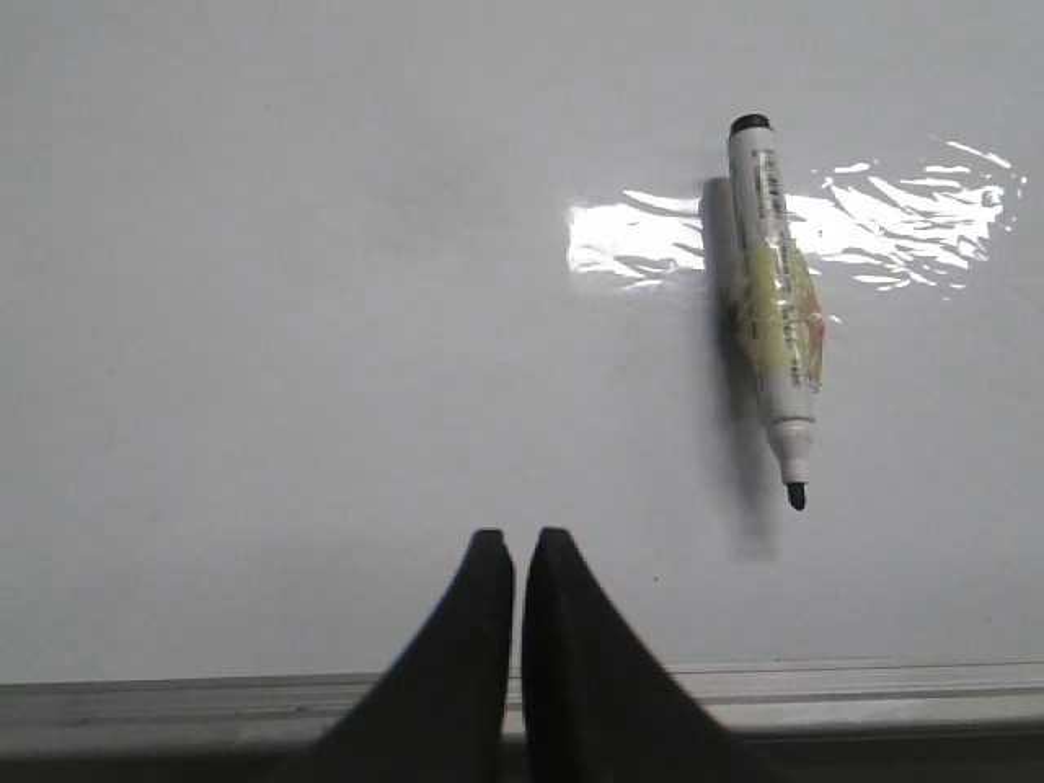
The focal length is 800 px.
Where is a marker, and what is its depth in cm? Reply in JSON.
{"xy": [777, 310], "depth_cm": 24.5}
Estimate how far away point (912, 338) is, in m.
0.27
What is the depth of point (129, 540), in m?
0.25
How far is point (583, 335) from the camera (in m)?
0.27
